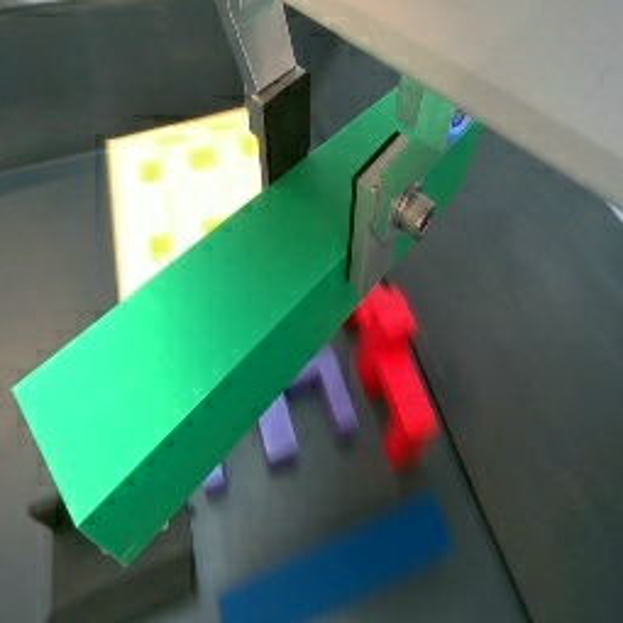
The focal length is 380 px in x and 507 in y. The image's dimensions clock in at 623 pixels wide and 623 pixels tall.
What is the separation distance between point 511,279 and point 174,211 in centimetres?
38.0

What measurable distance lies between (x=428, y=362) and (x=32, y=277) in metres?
0.491

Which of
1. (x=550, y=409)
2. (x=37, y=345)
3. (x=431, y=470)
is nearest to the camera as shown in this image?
(x=550, y=409)

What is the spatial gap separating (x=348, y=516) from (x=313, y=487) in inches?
1.54

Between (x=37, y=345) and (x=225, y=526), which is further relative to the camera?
(x=37, y=345)

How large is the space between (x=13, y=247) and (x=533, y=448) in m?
0.629

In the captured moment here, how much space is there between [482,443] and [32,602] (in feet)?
1.404

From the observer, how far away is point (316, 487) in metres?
0.382

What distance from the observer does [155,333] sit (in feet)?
0.386

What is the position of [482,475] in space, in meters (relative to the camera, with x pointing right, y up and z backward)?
(0.170, -0.122, -0.381)

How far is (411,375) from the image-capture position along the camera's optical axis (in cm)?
36.6

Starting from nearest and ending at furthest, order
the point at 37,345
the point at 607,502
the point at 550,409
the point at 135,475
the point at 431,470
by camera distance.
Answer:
the point at 135,475 < the point at 607,502 < the point at 550,409 < the point at 431,470 < the point at 37,345

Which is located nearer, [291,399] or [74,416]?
[74,416]

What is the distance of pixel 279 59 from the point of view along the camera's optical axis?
14.4 centimetres

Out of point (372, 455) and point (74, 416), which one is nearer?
point (74, 416)

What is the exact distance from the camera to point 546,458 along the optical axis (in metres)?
0.346

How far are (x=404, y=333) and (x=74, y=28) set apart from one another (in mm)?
511

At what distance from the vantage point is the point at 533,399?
35.8 cm

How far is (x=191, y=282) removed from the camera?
0.129 meters

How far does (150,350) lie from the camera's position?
0.115m

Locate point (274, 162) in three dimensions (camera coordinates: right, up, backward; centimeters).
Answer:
(-1.5, 4.7, -15.9)

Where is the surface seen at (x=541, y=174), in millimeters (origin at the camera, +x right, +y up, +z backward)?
(226, 101, -377)

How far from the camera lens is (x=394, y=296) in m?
0.361
